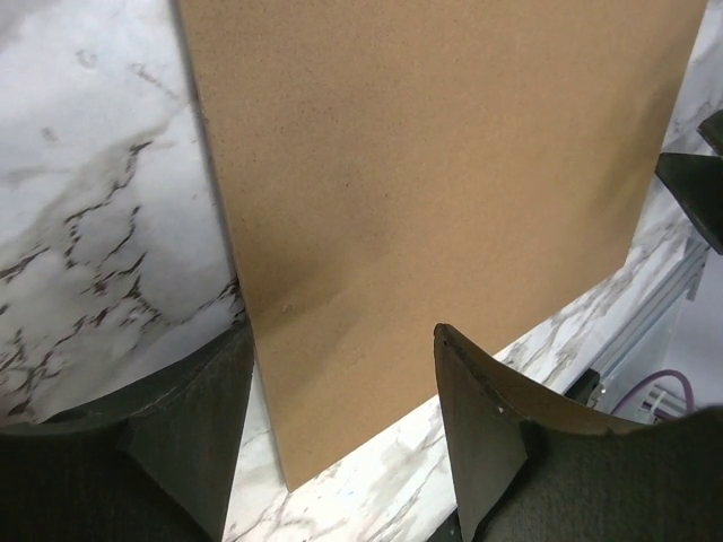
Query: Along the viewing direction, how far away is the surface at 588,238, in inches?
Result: 11.6 in
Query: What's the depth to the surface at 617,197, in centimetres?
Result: 29.7 cm
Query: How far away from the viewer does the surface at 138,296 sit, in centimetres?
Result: 12.5 cm
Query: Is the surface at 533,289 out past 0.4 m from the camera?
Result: No
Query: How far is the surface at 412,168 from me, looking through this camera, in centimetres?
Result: 16.8 cm
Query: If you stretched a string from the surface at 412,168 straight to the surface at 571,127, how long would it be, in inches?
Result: 4.3 in
